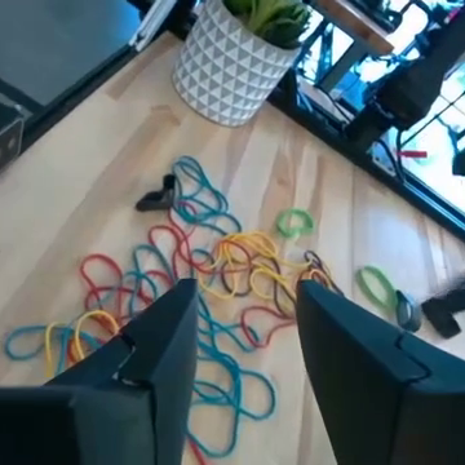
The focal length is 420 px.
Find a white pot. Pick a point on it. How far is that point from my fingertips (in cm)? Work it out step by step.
Where the fingertips would meet: pixel (258, 301), depth ≈ 10.9 cm
White pot: pixel (233, 66), depth ≈ 49.7 cm
Forward = object depth - fingertip depth = 49.7 - 10.9 = 38.8 cm
Right of the fingertips ≈ 0.8 cm
Down from the fingertips ≈ -21.1 cm
Straight-line distance = sqrt(forward^2 + right^2 + down^2) = sqrt(38.8^2 + 0.8^2 + (-21.1)^2) = 44.2 cm
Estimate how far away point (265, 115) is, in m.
0.65
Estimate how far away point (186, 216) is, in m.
0.42
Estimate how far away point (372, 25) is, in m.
1.40
